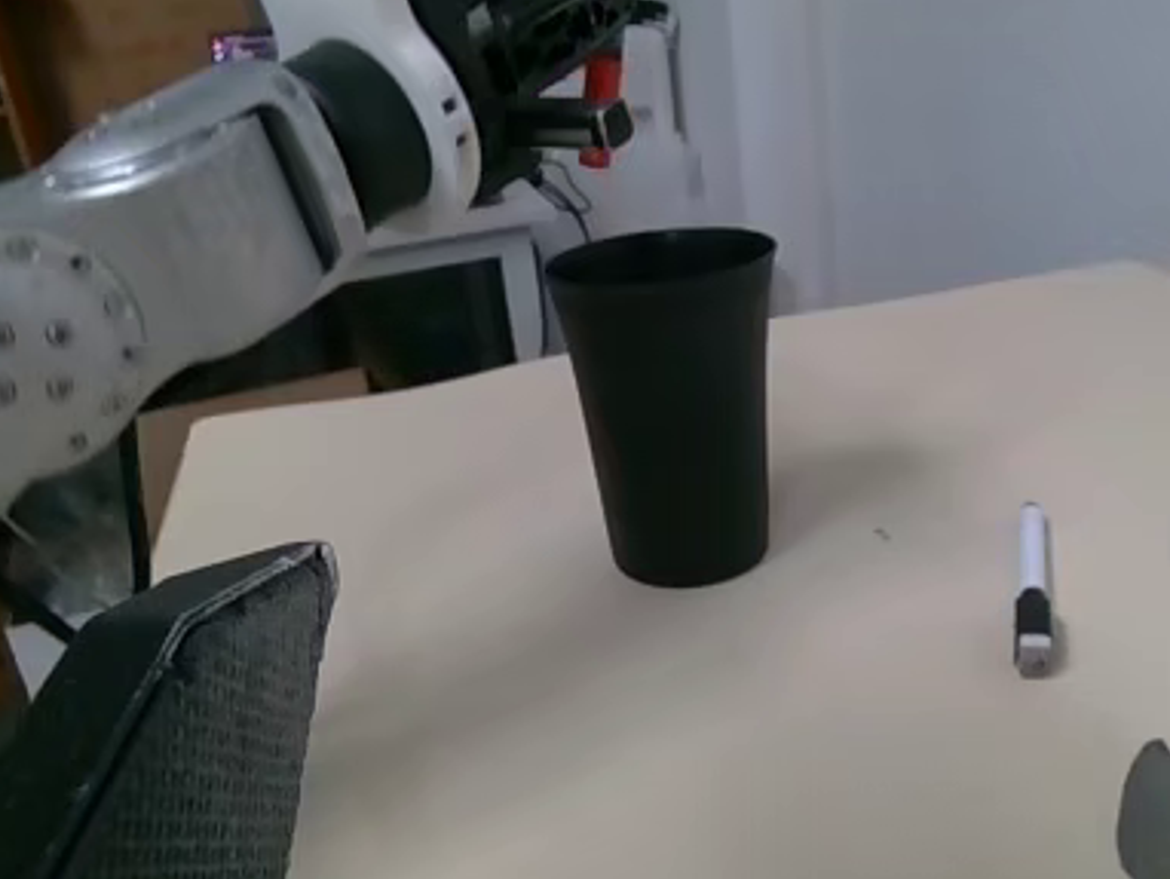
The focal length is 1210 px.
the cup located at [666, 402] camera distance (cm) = 39
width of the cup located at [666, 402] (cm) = 6
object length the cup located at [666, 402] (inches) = 5
